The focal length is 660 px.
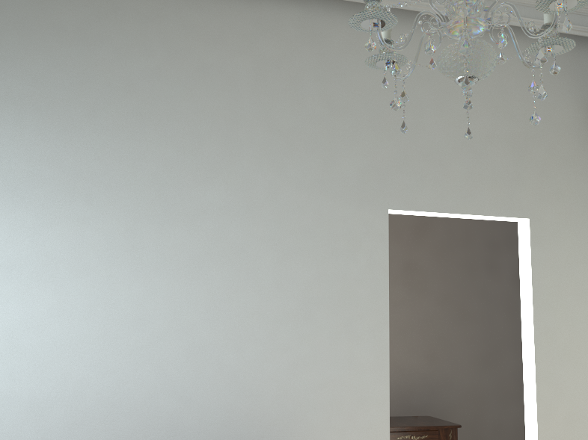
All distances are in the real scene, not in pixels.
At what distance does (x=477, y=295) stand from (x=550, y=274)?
1.68 metres

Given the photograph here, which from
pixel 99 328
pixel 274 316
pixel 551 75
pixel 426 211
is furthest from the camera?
pixel 551 75

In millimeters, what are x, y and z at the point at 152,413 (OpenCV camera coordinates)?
(-687, 944, 3227)

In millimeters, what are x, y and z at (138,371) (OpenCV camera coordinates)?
(-759, 742, 3241)

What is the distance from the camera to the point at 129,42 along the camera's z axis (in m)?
3.48

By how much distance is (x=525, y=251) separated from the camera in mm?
3955

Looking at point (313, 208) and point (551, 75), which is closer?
point (313, 208)

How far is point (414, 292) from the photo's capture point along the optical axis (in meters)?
5.43

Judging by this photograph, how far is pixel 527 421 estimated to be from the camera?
3.83 meters

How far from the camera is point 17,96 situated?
10.8 ft

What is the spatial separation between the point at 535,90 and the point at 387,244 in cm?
197

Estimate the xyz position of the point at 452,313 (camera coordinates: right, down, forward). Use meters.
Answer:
(1.32, 0.78, 5.49)

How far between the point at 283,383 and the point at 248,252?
703 millimetres

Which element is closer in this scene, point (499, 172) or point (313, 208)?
point (313, 208)

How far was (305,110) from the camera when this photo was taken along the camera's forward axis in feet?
12.1

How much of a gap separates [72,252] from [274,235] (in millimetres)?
1015

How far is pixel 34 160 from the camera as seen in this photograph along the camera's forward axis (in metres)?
3.27

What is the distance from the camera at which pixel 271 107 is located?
3630 millimetres

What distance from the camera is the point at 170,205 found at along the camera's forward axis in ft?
11.2

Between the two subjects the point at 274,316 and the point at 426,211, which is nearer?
the point at 274,316

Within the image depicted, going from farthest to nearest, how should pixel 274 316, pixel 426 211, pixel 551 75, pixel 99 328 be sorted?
pixel 551 75, pixel 426 211, pixel 274 316, pixel 99 328

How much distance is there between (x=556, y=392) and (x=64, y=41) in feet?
10.9

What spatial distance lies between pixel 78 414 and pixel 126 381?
0.85 feet
